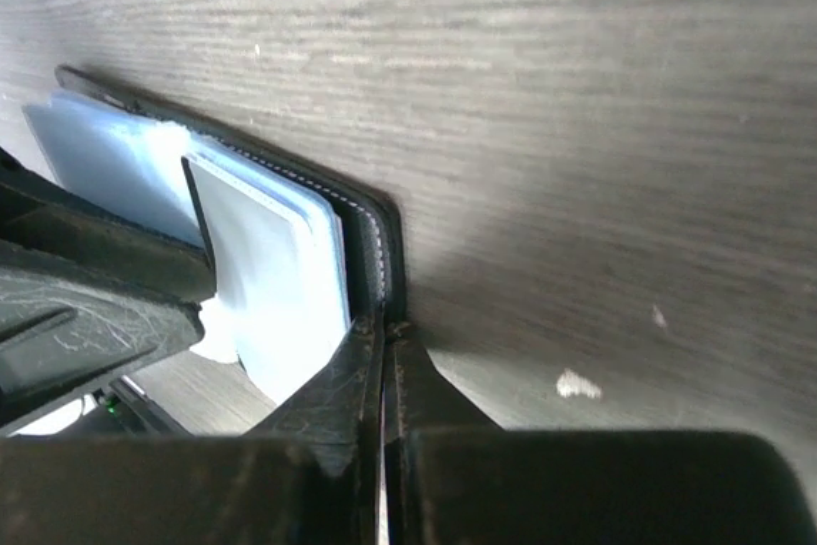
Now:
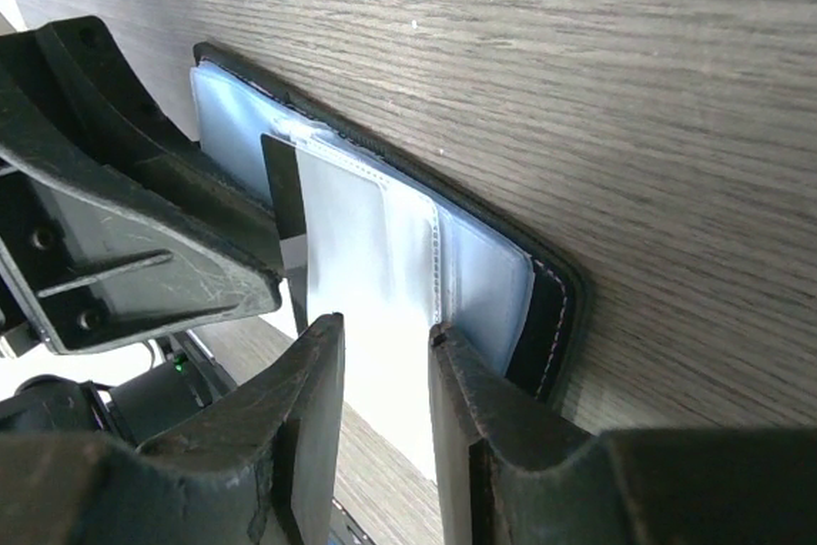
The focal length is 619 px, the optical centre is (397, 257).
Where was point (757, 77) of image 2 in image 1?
[504, 68]
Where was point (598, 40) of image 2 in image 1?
[393, 50]
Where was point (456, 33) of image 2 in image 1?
[291, 54]
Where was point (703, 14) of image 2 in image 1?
[459, 22]
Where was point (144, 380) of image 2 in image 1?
[75, 427]
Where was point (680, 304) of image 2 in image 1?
[497, 262]
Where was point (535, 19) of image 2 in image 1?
[346, 36]
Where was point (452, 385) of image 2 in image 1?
on the gripper
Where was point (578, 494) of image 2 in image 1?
on the gripper
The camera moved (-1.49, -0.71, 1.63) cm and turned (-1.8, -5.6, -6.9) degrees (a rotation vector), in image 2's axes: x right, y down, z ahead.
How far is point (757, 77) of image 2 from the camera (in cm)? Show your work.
Same point in image 1: (504, 68)
Lens distortion: small
Corrected for the turn = (504, 68) rotated by (1.8, 5.6, 6.9) degrees = (593, 60)
Disparity in x = 593 − 757 = -164 px
Pixels from centre = 593 − 397 = 196 px
Depth = (focal length × move right − pixels from centre × move ahead) / disparity = (619 × (-1.49) − 196 × 1.63) / (-164) = (-922.31 − 319.48) / (-164) = -1241.79 / (-164) = 7.6 cm
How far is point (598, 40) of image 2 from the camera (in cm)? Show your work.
Same point in image 1: (393, 50)
Lens distortion: small
Corrected for the turn = (393, 50) rotated by (1.8, 5.6, 6.9) degrees = (480, 32)
Disparity in x = 480 − 598 = -118 px
Pixels from centre = 480 − 397 = 83 px
Depth = (focal length × move right − pixels from centre × move ahead) / disparity = (619 × (-1.49) − 83 × 1.63) / (-118) = (-922.31 − 135.29) / (-118) = -1057.6 / (-118) = 9.0 cm
